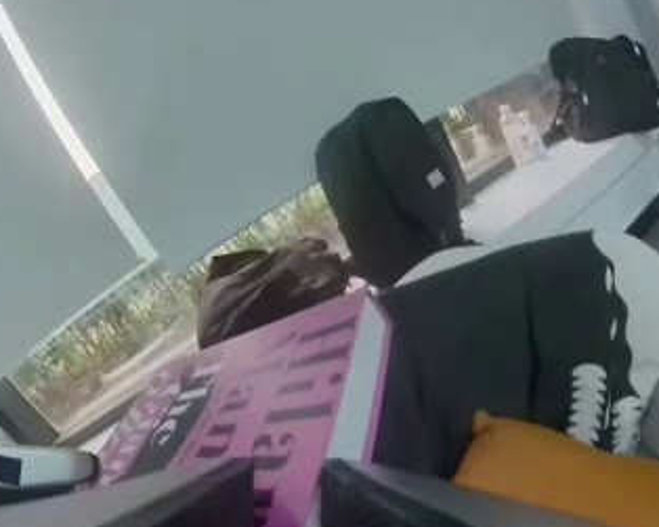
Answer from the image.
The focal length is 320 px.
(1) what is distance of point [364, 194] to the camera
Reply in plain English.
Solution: The distance between the camera and point [364, 194] comes out to 667 millimetres.
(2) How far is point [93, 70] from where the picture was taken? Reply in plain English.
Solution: From where the picture was taken, point [93, 70] is about 650 millimetres away.
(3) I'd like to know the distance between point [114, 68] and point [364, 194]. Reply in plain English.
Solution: The distance separating point [114, 68] and point [364, 194] is roughly 734 millimetres.
